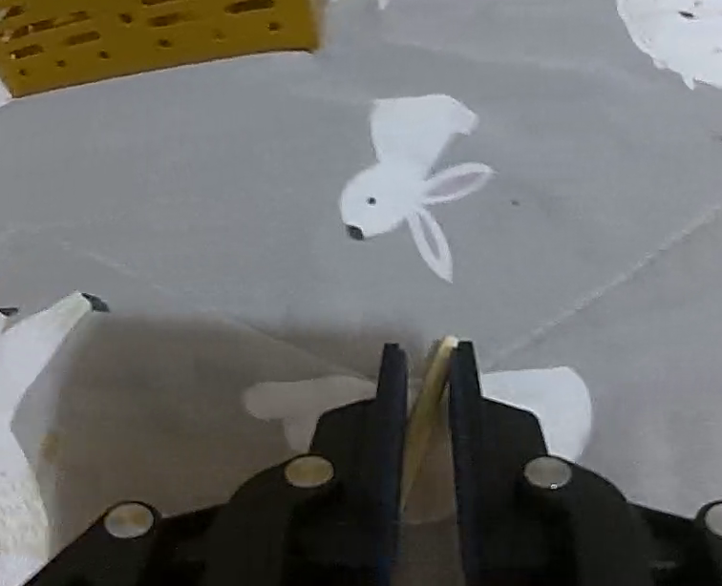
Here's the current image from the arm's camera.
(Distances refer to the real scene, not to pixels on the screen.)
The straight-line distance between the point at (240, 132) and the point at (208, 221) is 36 mm.
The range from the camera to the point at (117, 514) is 74 mm.
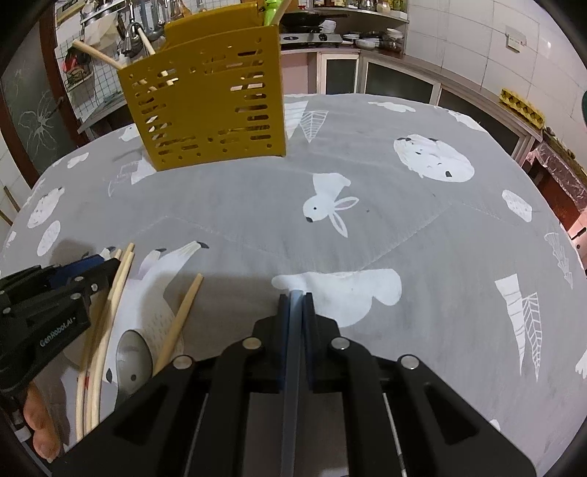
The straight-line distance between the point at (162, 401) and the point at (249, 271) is 99 mm.
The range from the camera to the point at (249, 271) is 139 mm.
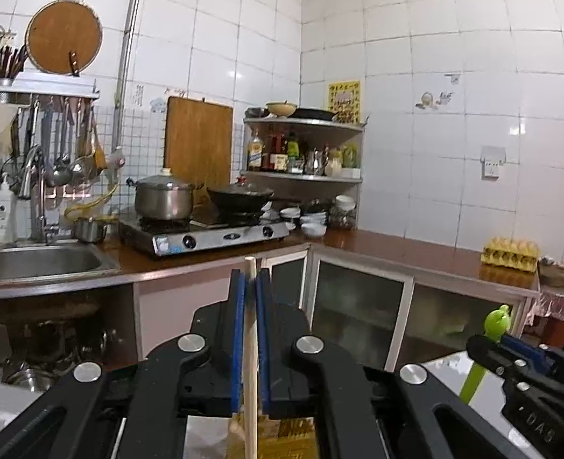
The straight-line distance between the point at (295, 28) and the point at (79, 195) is 1913 mm.
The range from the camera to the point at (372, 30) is 1855 mm.
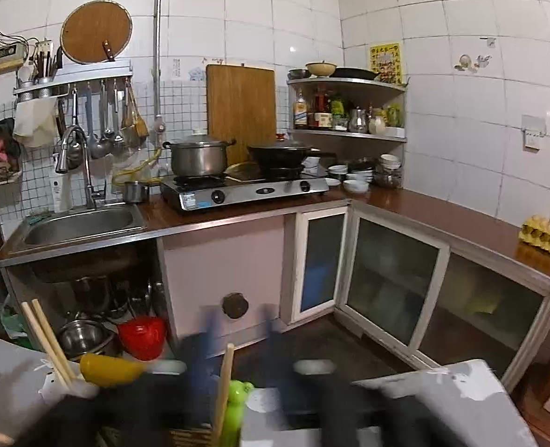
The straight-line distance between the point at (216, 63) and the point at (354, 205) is 1058 mm.
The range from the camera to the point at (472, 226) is 1047 mm.
